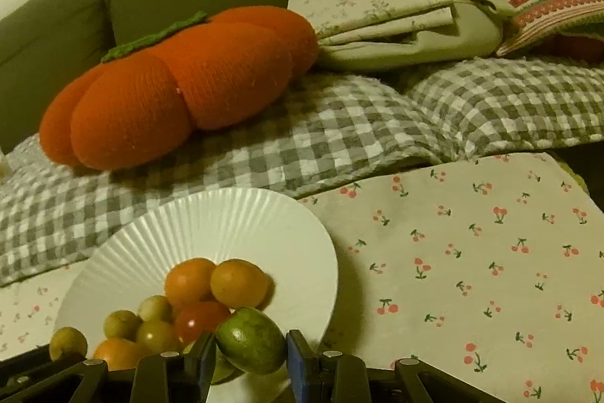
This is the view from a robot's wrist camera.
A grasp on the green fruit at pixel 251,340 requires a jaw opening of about 2.8 centimeters.
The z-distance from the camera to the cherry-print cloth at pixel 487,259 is 20.9 centimeters.
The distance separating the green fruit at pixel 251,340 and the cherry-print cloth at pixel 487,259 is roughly 18.6 centimeters.
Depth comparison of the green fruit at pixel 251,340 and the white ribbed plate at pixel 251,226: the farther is the white ribbed plate.
